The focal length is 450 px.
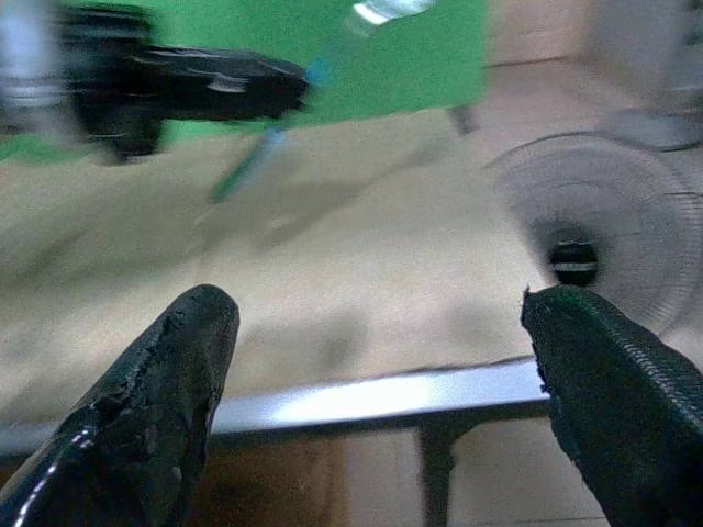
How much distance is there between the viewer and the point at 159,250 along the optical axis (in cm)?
32.1

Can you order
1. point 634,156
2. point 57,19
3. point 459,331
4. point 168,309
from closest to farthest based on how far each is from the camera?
point 168,309
point 57,19
point 459,331
point 634,156

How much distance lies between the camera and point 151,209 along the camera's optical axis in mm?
368

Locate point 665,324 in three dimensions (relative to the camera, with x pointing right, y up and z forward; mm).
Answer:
(524, -108, 740)

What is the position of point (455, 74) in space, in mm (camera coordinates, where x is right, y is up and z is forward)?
(99, 177, 423)

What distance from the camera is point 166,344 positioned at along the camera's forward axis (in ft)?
0.237

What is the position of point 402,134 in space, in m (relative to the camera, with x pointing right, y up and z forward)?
(0.047, 0.116, 0.412)

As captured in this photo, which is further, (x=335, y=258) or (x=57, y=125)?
(x=335, y=258)

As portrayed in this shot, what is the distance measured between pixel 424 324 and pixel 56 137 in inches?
7.64

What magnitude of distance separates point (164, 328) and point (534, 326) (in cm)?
7.5

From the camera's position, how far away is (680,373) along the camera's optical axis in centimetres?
6.5

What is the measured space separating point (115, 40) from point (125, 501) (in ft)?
0.611

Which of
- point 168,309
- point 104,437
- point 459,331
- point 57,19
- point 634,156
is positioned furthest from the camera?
point 634,156

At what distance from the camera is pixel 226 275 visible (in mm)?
290

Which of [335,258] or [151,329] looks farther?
[335,258]

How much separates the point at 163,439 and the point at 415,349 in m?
0.172

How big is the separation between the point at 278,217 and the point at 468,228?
0.138 metres

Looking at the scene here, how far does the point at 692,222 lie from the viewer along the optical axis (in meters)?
0.690

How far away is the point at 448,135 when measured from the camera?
39.9 cm

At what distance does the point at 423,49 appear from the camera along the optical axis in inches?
16.03

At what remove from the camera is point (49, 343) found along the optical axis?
26.2cm

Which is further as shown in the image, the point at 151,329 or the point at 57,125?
the point at 57,125

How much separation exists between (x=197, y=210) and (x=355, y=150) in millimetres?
147
